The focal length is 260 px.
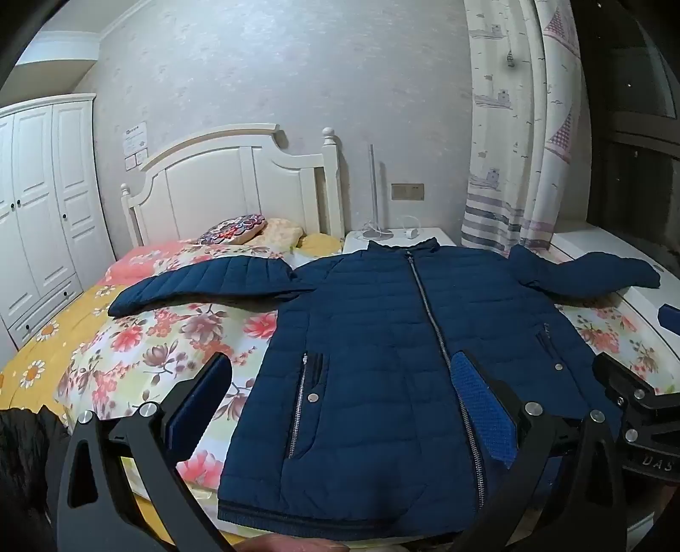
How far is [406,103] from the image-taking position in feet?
3.460

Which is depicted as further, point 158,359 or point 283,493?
point 158,359

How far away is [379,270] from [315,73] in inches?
44.05

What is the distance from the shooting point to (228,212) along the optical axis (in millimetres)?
1348

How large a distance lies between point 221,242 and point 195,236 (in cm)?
56.6

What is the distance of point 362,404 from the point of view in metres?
0.269

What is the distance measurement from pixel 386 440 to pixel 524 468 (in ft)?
0.719

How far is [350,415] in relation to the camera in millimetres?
257

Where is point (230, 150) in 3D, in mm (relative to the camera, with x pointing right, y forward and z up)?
(-593, 1174, 683)

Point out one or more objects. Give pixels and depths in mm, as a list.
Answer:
- bed [140,348]: 324 mm
- jacket [383,361]: 327 mm
- nightstand [400,238]: 1221 mm

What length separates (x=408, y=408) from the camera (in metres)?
0.256

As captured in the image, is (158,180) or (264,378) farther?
(158,180)

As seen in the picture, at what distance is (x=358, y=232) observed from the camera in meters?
1.360

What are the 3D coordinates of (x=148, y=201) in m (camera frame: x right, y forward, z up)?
(-1.260, 1.291, 0.505)

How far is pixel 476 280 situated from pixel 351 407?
1.204ft

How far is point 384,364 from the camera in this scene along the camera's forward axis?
0.322 m

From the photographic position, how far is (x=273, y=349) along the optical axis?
0.369 meters

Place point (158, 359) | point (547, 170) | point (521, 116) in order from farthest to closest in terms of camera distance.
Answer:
point (521, 116) → point (547, 170) → point (158, 359)
